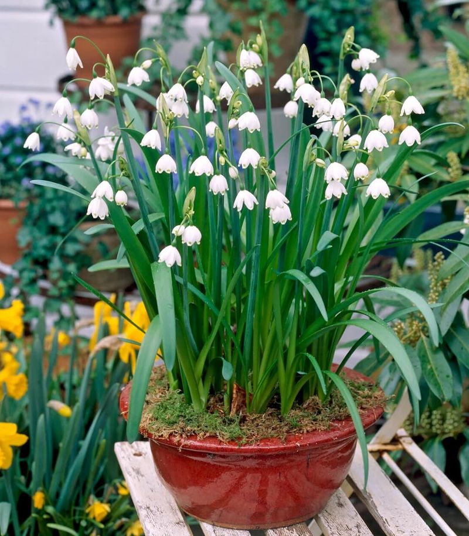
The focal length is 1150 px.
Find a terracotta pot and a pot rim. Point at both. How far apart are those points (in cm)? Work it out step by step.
Terracotta pot: pixel (257, 472), depth ≈ 129.5 cm
Pot rim: pixel (264, 444), depth ≈ 127.4 cm
Offset across the image ≈ 3.6 cm
Depth offset = 129.5 - 127.4 = 2.1 cm
Distance = sqrt(offset across the image^2 + depth offset^2) = sqrt(3.6^2 + 2.1^2) = 4.2 cm
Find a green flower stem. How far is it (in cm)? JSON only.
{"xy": [136, 182], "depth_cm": 126.3}
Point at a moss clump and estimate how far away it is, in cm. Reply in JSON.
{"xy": [243, 423], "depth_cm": 132.3}
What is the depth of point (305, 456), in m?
1.300
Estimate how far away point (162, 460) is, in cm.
135.0
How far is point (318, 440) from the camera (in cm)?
128.2
